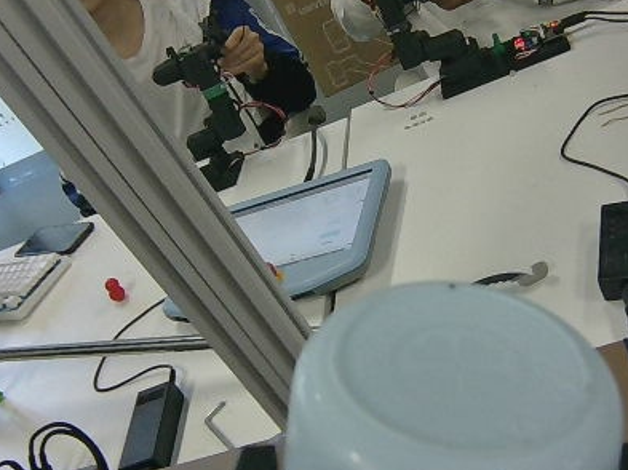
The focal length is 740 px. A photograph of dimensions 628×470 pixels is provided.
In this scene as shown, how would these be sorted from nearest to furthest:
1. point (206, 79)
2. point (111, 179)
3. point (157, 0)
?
1. point (111, 179)
2. point (206, 79)
3. point (157, 0)

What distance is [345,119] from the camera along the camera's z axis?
1202mm

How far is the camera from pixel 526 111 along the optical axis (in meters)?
0.973

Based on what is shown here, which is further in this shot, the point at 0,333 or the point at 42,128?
the point at 0,333

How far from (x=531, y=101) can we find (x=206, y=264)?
0.645 metres

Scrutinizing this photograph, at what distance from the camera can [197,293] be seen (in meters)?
0.505

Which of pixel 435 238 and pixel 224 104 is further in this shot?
pixel 224 104

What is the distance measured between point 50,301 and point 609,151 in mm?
857

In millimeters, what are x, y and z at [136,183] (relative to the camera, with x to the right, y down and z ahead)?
(-105, -31, 452)

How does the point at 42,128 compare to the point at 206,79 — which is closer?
the point at 42,128

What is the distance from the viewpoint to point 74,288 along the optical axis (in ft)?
3.918

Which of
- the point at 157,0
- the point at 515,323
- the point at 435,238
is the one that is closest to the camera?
the point at 515,323

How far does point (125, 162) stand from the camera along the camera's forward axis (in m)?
0.444

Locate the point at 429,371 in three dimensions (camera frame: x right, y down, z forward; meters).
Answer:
(0.019, 0.023, 0.123)

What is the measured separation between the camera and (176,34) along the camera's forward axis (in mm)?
1539

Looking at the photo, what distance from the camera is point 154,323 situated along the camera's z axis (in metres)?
1.006

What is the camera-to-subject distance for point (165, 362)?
93.3 cm

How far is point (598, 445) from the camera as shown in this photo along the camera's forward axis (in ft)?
0.373

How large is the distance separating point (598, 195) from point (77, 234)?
0.909m

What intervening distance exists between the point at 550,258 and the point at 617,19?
470 mm

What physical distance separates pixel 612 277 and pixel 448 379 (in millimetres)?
588

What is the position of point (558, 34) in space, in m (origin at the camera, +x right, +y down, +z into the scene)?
(0.356, -0.293, 1.051)

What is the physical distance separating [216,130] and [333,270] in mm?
449
